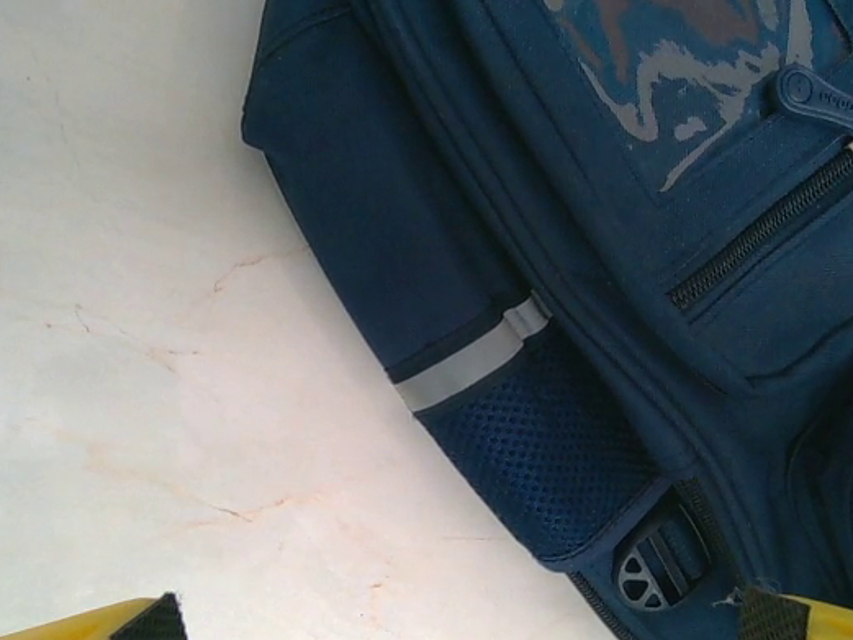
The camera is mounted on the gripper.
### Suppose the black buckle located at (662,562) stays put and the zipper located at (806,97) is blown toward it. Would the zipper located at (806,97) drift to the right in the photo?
no

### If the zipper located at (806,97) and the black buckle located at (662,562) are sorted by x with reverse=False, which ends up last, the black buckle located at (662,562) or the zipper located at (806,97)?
the zipper

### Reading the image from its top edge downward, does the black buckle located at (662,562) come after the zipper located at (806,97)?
yes

